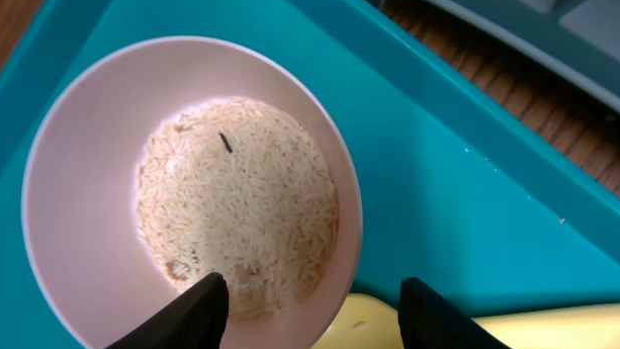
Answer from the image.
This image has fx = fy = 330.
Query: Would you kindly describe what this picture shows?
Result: Seen from above, a pale pinkish-white bowl holding whitish grains that look like rice rests on a blue surface with a raised edge, with two dark gripper fingertips and a pale yellow object at the bottom, and a brown ridged surface and a grey object at the upper right.
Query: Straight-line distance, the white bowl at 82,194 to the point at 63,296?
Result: About 0.045 m
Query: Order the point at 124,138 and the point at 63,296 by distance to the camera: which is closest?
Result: The point at 63,296
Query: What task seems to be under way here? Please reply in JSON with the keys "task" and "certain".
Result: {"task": "possibly reaching for the bowl of grains or the pale yellow object near it", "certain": false}
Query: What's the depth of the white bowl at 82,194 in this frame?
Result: About 0.151 m
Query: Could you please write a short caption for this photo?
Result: A pale bowl of rice-like grains sits on a blue surface, with dark gripper fingertips in front.
